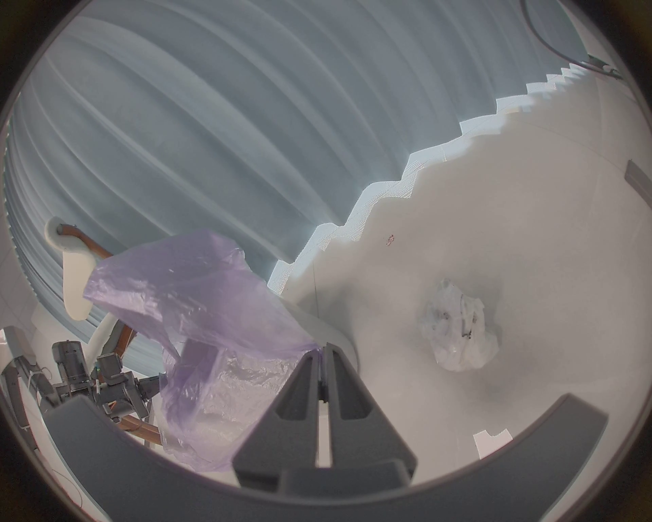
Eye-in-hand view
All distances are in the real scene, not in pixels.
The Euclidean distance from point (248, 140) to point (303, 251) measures 36.7 cm.
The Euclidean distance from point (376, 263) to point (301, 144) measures 34.6 cm.
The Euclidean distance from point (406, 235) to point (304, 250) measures 33.9 cm.
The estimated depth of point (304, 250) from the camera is 59.2 cm.
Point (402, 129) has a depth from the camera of 37.1 cm.
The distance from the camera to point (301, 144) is 39.4 cm.
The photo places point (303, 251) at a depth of 59.2 cm.
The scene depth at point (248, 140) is 36.0 cm.
